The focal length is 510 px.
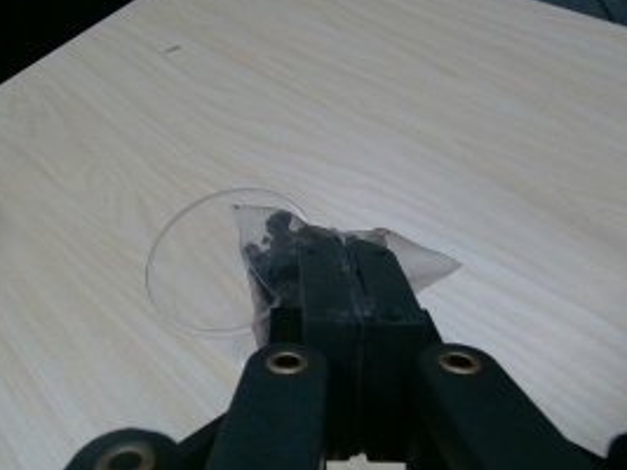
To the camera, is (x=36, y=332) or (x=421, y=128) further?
(x=421, y=128)

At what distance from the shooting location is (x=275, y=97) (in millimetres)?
405

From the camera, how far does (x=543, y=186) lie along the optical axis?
32.1 centimetres

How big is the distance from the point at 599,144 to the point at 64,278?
1.175 ft

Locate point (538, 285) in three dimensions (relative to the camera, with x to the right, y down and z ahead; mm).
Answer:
(123, 28, 282)

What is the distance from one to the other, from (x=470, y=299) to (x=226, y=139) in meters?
0.212

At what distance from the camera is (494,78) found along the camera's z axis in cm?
38.3

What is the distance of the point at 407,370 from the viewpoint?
0.259ft

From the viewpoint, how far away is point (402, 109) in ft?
1.237

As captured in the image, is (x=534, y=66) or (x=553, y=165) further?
(x=534, y=66)

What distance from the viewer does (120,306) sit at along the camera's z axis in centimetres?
31.0

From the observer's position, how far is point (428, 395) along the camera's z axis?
2.68 inches

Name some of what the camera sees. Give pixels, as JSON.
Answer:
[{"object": "small clear sachet", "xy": [280, 252]}, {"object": "clear plastic cup", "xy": [191, 262]}]

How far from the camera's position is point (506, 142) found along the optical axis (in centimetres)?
34.6

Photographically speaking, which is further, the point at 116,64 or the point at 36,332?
the point at 116,64

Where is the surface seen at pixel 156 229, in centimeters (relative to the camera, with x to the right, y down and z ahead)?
(-10.7, -0.4, 34.2)

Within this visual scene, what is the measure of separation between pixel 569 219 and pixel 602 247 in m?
0.024
